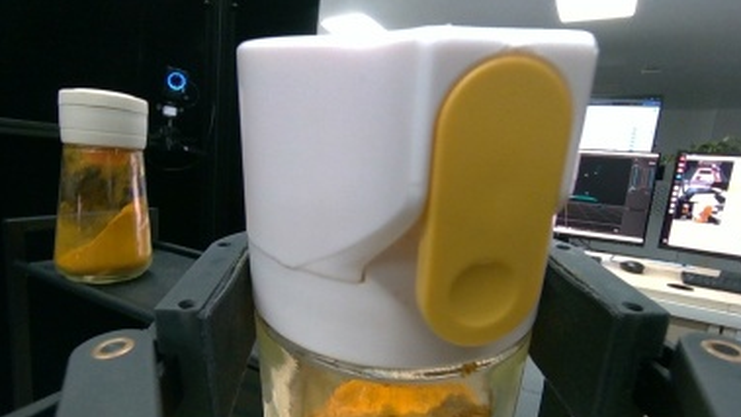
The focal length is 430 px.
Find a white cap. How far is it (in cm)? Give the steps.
Pixel: (102, 114)
Opposite edges: (100, 145), (105, 91)
Span in the image = √((105 − 100)² + (145 − 91)²) = 54 px
Actual span ≈ 3.4 cm
Distance from the camera = focal length × actual span / span in the image = 430 × 3.4 / 54 = 27.1 cm
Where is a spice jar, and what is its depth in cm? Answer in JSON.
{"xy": [102, 235], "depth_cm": 28.2}
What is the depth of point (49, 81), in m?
1.034
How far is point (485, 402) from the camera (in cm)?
7.6
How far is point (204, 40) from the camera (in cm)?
130.9
